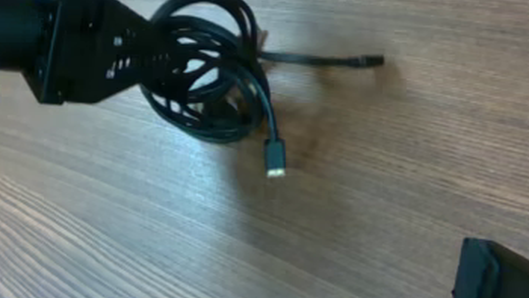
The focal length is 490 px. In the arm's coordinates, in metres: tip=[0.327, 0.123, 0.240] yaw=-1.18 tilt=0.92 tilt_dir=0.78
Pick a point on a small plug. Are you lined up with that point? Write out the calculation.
Small plug: at (277, 165)
Going straight down, the gripper lands at: (417, 281)
Gap right in the picture ≈ -0.084 m
Gap up in the picture ≈ 0.078 m
Picture right, in the arm's axes = (cos(yaw), sin(yaw)) = (cos(-1.18), sin(-1.18)) = (0.381, -0.925)
Picture up, in the arm's axes = (-sin(yaw), cos(yaw)) = (0.925, 0.381)
Move = gap right × picture right + gap up × picture up = -0.084 × (0.381, -0.925) + 0.078 × (0.925, 0.381) = (0.040, 0.107) m
New position = tip + move = (0.327, 0.123) + (0.040, 0.107) = (0.367, 0.230) m
Distance to move = √(0.040² + 0.107²) = 0.114 m
Lined up (within 0.02 m)? 0.114 ≥ 0.02, so no
